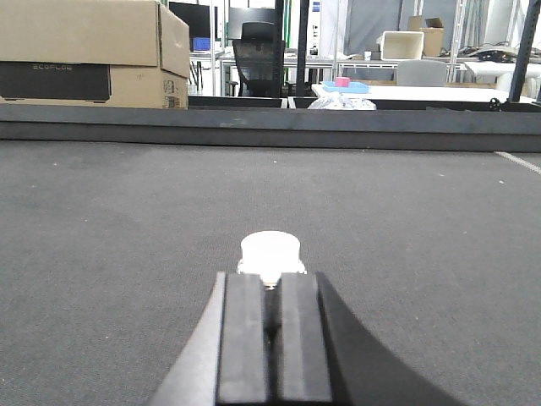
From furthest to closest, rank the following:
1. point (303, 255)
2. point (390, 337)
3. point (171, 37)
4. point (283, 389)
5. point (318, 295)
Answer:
1. point (171, 37)
2. point (303, 255)
3. point (390, 337)
4. point (318, 295)
5. point (283, 389)

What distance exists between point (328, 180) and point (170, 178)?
278 millimetres

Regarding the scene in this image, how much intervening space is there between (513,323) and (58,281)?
0.437m

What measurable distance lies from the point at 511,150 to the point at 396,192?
493 mm

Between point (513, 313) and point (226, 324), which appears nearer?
point (226, 324)

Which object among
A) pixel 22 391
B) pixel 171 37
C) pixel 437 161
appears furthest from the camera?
pixel 171 37

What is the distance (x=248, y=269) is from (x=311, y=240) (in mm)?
399

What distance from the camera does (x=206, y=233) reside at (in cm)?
53.6

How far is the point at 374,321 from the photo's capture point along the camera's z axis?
0.373m

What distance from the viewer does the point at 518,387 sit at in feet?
1.005

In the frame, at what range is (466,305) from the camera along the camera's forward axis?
0.398 meters

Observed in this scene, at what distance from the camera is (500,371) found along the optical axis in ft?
1.053

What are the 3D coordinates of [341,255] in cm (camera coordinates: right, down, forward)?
(8.4, 7.8, 48.7)

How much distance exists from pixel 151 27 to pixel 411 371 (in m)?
0.949

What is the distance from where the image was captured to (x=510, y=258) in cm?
48.8

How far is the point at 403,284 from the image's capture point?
0.431 metres

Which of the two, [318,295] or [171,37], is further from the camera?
[171,37]

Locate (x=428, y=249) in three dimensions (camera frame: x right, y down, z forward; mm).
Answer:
(192, 72, 506)

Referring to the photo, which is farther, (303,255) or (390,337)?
(303,255)

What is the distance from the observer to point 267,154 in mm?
890

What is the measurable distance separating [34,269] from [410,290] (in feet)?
1.290

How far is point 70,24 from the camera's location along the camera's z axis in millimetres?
895

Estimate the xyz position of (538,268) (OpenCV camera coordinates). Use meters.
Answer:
(0.297, 0.088, 0.466)
